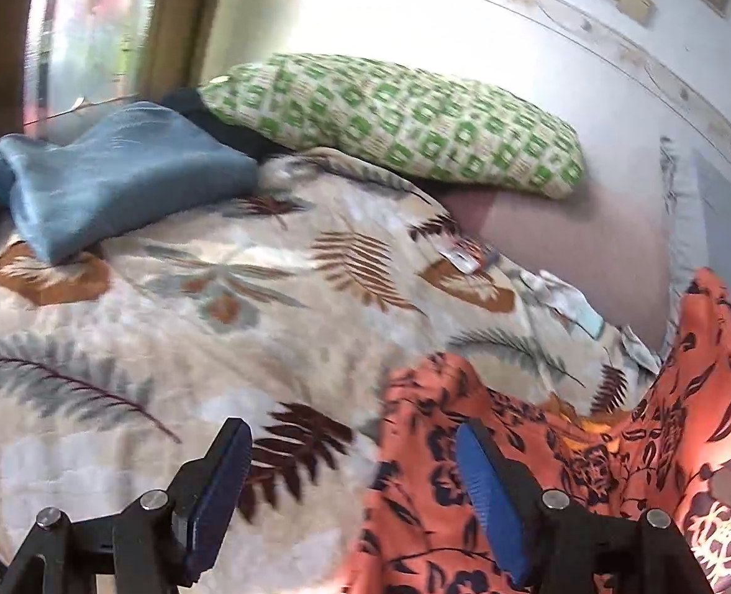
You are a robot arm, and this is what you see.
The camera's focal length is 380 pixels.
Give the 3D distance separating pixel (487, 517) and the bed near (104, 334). 306 millimeters
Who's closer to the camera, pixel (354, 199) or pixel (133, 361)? pixel (133, 361)
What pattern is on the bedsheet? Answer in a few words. Leaves and fern-like fronds
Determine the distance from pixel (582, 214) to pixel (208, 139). 667 millimeters
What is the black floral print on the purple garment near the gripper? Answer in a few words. The garment is orange-red, not purple.
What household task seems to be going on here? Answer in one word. Folding
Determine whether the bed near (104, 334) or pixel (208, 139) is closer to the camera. the bed near (104, 334)
